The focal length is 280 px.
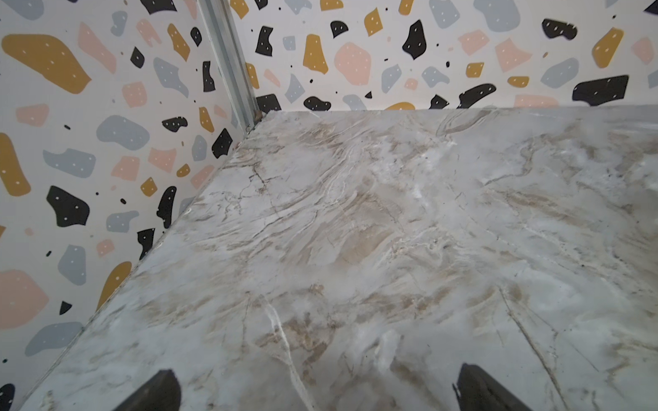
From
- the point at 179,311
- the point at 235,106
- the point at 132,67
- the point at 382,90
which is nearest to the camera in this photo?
the point at 179,311

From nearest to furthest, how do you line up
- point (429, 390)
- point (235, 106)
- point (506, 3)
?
point (429, 390), point (506, 3), point (235, 106)

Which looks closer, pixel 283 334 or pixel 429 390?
pixel 429 390

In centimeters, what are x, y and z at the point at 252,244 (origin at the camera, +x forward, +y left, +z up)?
(28.2, 7.8, -3.7)

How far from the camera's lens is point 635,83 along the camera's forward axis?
0.392 metres

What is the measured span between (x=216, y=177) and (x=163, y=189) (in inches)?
2.98

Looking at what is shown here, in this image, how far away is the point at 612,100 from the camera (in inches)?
16.02

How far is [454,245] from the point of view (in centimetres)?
24.8

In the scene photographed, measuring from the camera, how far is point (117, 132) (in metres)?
0.321

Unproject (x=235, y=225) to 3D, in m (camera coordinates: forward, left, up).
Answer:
(0.307, 0.104, -0.022)

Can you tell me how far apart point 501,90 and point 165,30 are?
0.471 m

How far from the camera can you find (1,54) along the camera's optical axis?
22.8cm

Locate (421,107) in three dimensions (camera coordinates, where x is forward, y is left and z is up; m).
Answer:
(0.475, -0.148, 0.147)

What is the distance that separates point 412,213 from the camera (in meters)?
0.284

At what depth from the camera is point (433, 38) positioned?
0.418m

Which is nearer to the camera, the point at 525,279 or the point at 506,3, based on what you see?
the point at 525,279

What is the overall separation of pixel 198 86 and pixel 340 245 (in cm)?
34.1

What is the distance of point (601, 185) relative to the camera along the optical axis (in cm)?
27.7

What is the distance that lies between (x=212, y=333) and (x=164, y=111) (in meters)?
0.297

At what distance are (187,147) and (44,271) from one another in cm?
22.2

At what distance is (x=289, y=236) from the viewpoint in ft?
0.930

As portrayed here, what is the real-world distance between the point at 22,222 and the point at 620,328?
1.530 ft

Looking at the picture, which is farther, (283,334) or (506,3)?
(506,3)
